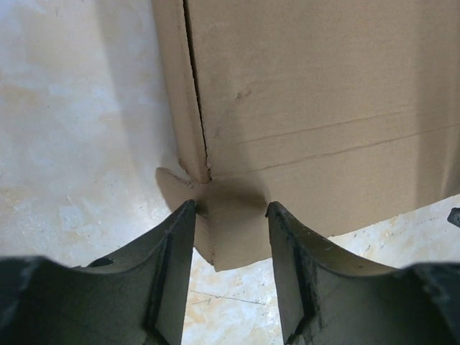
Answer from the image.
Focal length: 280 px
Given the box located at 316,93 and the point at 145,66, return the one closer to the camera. the box located at 316,93
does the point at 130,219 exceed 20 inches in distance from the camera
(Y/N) N
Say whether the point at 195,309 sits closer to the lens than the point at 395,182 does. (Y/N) N
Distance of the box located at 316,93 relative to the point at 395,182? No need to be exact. around 4 inches
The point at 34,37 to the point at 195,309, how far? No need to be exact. around 9 inches
